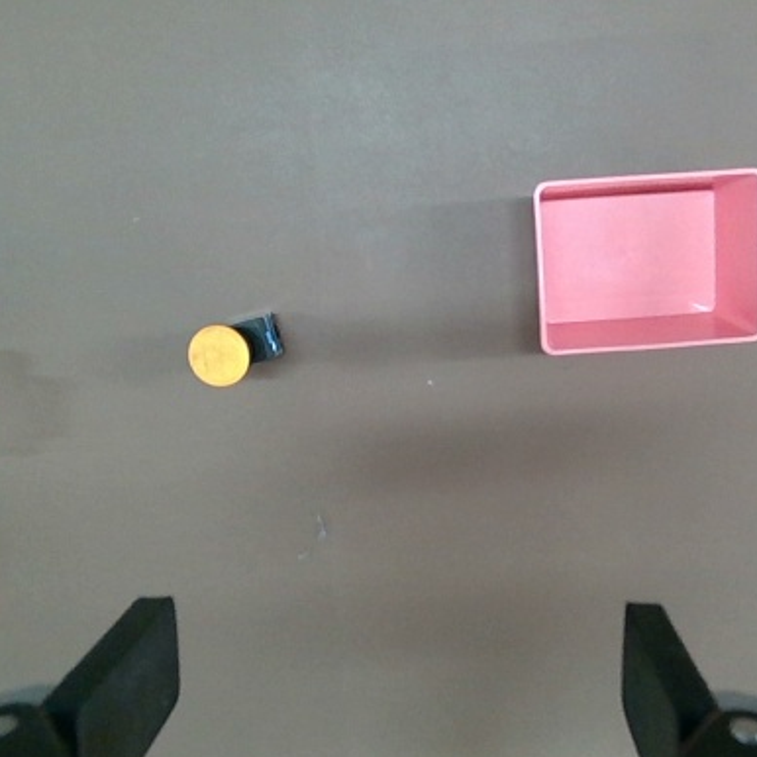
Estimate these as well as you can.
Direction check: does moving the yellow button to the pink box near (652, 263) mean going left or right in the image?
Right
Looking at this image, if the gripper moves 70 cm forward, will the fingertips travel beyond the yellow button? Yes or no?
Yes
